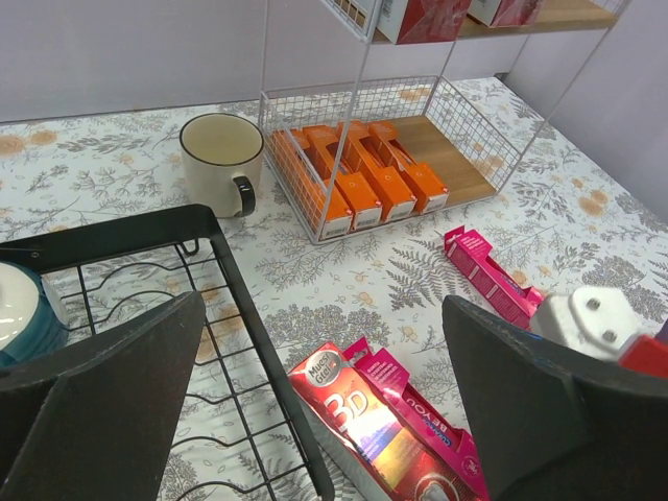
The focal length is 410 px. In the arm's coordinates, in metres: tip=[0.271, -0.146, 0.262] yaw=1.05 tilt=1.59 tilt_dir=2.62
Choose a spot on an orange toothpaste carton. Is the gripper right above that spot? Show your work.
Orange toothpaste carton: pixel (365, 204)
Going straight down, the gripper lands at: (263, 464)
Error right in the picture: about 0.085 m
Error up in the picture: about 0.266 m
Picture right, in the arm's axes = (cos(yaw), sin(yaw)) = (cos(1.05), sin(1.05)) = (0.498, 0.867)
Picture up, in the arm's axes = (-sin(yaw), cos(yaw)) = (-0.867, 0.498)
Move = error right * picture right + error up * picture up = 0.085 * (0.498, 0.867) + 0.266 * (-0.867, 0.498) = (-0.188, 0.206) m
New position = tip + move = (0.271, -0.146) + (-0.188, 0.206) = (0.083, 0.060) m
Length of the move = sqrt((-0.188)^2 + 0.206^2) = 0.279 m
Lined up (within 0.02 m)? 0.279 >= 0.02, so no
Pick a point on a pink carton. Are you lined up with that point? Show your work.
Pink carton: pixel (516, 303)
Going straight down, the gripper lands at: (263, 464)
Error right in the picture: about 0.253 m
Error up in the picture: about 0.166 m
Picture right, in the arm's axes = (cos(yaw), sin(yaw)) = (cos(1.05), sin(1.05)) = (0.498, 0.867)
Picture up, in the arm's axes = (-sin(yaw), cos(yaw)) = (-0.867, 0.498)
Move = error right * picture right + error up * picture up = 0.253 * (0.498, 0.867) + 0.166 * (-0.867, 0.498) = (-0.018, 0.302) m
New position = tip + move = (0.271, -0.146) + (-0.018, 0.302) = (0.253, 0.156) m
Length of the move = sqrt((-0.018)^2 + 0.302^2) = 0.303 m
Lined up (within 0.02 m)? 0.303 >= 0.02, so no
